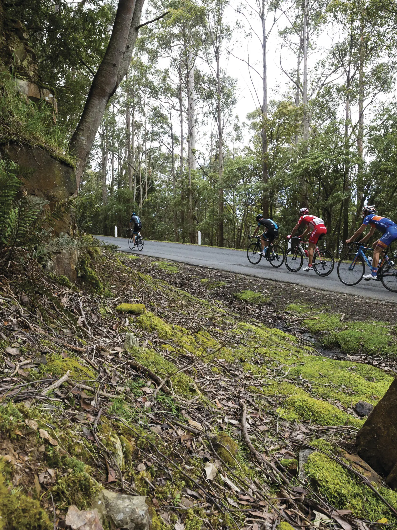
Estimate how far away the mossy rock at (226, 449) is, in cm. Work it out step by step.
Edges: (216, 435), (235, 464)
Actual size ≈ 22.2 cm
Apparent size = √((235 - 216)² + (464 - 435)²) = 35 px
Focal length ≈ 360 px
Depth = focal length · actual size / apparent size = 360 · 22.2 / 35 = 228.3 cm
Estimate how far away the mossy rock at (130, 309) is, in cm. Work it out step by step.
Edges: (115, 307), (145, 309)
Actual size ≈ 33.4 cm
Apparent size = √((145 - 115)² + (309 - 307)²) = 30 px
Depth = focal length · actual size / apparent size = 360 · 33.4 / 30 = 400.8 cm
